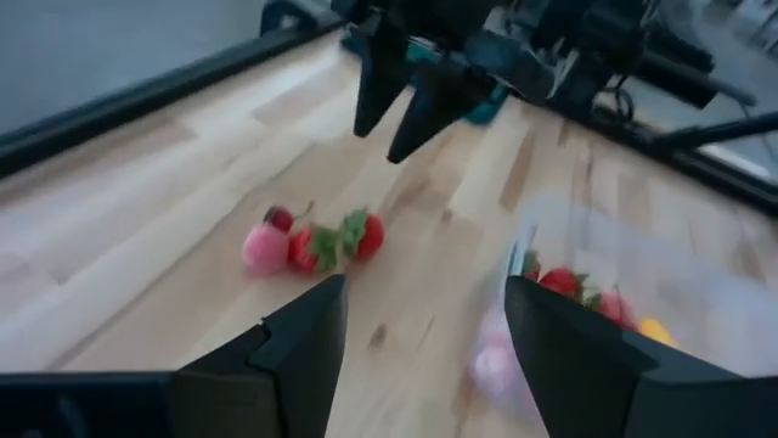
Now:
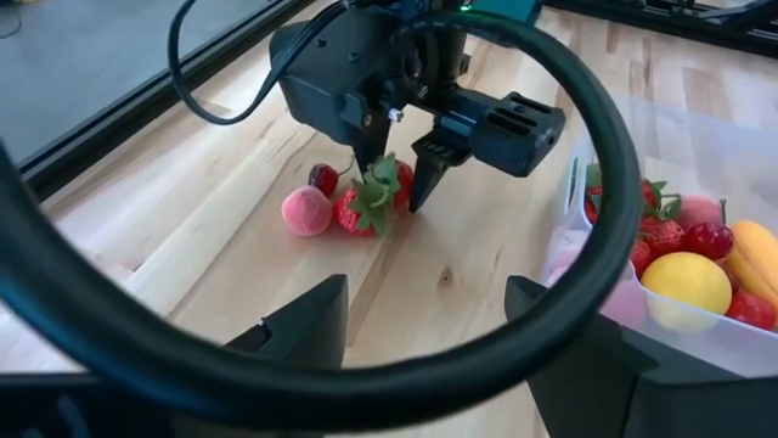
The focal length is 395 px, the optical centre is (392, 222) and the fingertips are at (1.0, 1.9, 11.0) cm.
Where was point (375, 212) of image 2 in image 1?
[330, 254]
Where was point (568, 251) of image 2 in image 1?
[499, 331]
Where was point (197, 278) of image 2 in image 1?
[130, 299]
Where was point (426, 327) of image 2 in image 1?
[351, 382]
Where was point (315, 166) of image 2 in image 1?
[272, 206]
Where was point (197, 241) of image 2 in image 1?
[138, 261]
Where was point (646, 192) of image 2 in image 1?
[570, 284]
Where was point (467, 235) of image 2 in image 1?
[405, 298]
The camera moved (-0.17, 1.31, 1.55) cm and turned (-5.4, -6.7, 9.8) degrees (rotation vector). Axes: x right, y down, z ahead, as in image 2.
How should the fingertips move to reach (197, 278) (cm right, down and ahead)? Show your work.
In image 1: (130, 299)
Lens distortion: small, but the shift is too small to rely on once the turn is undone
Estimated depth: about 24.3 cm
Right of the camera = (x - centre x) * depth / focal length = (197 - 392) * 24.3 / 395 = -12.0 cm
Down from the camera = (y - centre y) * depth / focal length = (278 - 222) * 24.3 / 395 = 3.4 cm
From the fingertips = (right, down, depth) - fingertips = (-12.0, 3.4, 24.3) - (1.0, 1.9, 11.0) = (-13.0, 1.5, 13.3) cm
Between the fingers? no
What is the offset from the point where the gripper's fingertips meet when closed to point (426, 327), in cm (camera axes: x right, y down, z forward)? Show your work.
In image 1: (351, 382)
Lens distortion: small
With the camera's turn undone = (351, 382) rotated by (5.4, 6.7, -9.8) degrees = (421, 341)
Parallax in y = 341 - 327 = 14 px
Pixels from centre = 341 - 222 = 119 px
Depth = (focal length * move down - pixels from centre * move ahead) / parallax = (395 * 1.31 - 119 * 1.55) / 14 = (517.45 - 184.45) / 14 = 333 / 14 = 23.8 cm
Right of the camera = (x - centre x) * depth / focal length = (426 - 392) * 23.8 / 395 = 2.0 cm
Down from the camera = (y - centre y) * depth / focal length = (327 - 222) * 23.8 / 395 = 6.3 cm
From the fingertips = (right, down, depth) - fingertips = (2.0, 6.3, 23.8) - (1.0, 1.9, 11.0) = (1.0, 4.4, 12.8) cm
Between the fingers? no
